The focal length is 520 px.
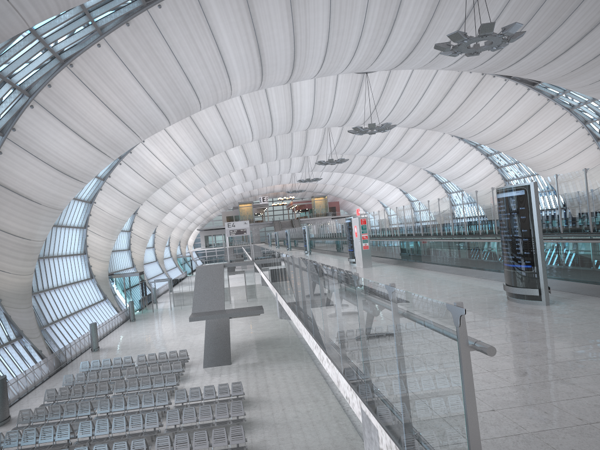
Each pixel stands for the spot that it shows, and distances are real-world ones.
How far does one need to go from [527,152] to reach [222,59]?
121 ft

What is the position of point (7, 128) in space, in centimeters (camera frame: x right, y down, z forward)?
(-1371, -452, 2439)

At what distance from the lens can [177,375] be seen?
24145mm

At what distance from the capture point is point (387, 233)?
24.8 metres

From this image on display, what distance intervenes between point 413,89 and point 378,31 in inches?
697

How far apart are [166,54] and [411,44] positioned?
14474 mm

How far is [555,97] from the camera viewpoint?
150ft

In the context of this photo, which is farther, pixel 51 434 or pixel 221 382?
pixel 221 382

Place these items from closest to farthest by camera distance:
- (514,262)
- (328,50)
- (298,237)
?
(514,262)
(328,50)
(298,237)

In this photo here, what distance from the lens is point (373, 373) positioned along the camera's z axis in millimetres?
3859

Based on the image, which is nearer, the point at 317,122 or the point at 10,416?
the point at 10,416

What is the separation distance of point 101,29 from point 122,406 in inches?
639

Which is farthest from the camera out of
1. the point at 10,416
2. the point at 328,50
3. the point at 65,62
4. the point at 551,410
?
the point at 328,50

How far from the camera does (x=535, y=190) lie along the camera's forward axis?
7.86 m

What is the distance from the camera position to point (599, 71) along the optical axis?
3367 cm

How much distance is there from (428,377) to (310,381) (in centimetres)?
2066

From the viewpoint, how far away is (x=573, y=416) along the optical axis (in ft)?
11.8

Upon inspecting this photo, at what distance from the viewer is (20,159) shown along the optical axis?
25.9 m

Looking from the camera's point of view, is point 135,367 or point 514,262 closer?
point 514,262

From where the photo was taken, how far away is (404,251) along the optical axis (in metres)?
17.8

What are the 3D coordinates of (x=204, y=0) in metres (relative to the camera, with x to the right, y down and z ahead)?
(-4.44, -10.46, 24.25)

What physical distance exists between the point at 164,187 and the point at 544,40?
44.5 meters

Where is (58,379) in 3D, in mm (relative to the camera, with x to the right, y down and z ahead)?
(-12688, 8105, 27277)
